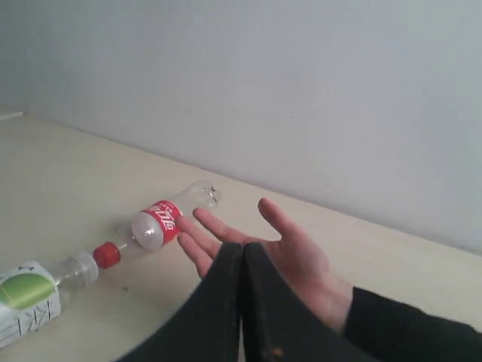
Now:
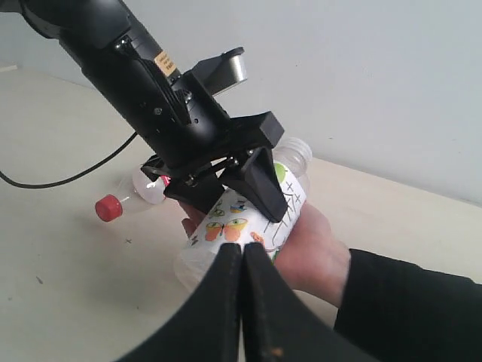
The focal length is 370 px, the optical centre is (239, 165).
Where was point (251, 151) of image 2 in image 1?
moved
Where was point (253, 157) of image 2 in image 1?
moved
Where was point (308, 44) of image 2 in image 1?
[303, 95]
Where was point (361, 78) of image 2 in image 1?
[354, 127]
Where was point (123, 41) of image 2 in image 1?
moved
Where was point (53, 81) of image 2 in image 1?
[57, 128]
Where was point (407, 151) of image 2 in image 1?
[402, 197]
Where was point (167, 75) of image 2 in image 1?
moved
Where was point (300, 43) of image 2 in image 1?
[295, 94]
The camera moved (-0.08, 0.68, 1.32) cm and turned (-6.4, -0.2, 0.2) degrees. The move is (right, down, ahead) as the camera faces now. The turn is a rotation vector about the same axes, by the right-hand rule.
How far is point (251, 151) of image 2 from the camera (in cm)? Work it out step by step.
Same point in image 1: it moved, so can't triangulate
Depth by eye ≈ 25.5 cm
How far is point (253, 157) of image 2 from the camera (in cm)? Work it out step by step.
Same point in image 1: it moved, so can't triangulate
Depth by eye ≈ 25.2 cm
